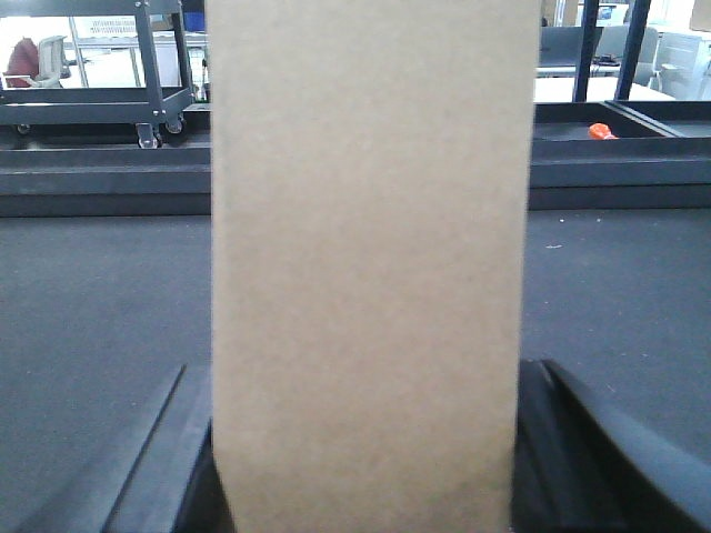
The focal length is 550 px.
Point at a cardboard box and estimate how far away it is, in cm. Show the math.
Location: (367, 222)
Endpoints: (212, 266), (522, 266)
Apparent span = 522 - 212 = 310 px
Real span ≈ 4.8 cm
Distance from the camera = focal length * real span / apparent span = 550 * 4.8 / 310 = 8.5 cm
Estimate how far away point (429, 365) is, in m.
0.086
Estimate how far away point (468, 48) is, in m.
0.082
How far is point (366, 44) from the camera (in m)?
0.082
